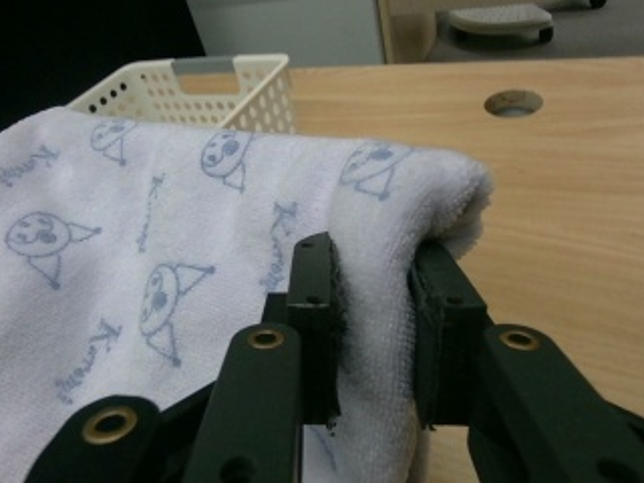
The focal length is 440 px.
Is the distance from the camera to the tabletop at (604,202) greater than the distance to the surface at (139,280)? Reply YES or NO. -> YES
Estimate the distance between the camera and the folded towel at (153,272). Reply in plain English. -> Maybe 4.5 in.
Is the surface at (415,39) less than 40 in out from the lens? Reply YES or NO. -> NO
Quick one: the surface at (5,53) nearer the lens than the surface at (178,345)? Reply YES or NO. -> NO
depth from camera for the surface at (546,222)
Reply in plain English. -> Maybe 11.1 in.
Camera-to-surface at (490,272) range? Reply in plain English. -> Maybe 10.4 in.
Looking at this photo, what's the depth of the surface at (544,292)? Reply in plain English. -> Approximately 9.7 in.
